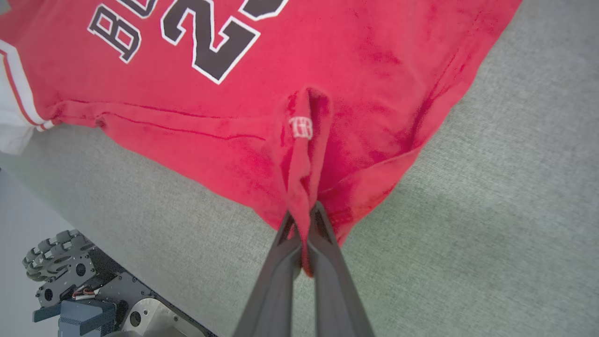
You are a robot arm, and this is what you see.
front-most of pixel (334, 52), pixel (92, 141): pixel (334, 52)
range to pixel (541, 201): 123 mm
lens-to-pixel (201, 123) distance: 158 mm
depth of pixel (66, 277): 433 mm
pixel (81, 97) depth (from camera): 184 mm
